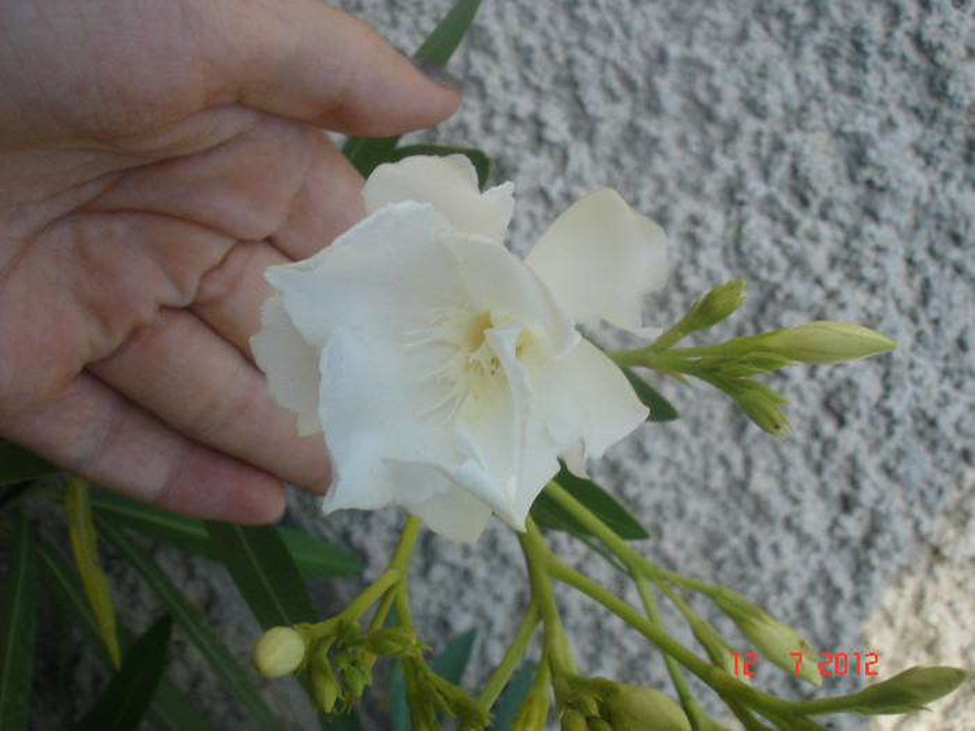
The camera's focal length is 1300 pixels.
Would you mind estimating how wide the cluster of buds at <758, 352> is?
Answer:
0.027 meters
How wide does the white oleander flower at <457, 346> measure?
Answer:
0.070 meters
I need the length of the cluster of buds at <758, 352>.
Answer:
0.049 meters
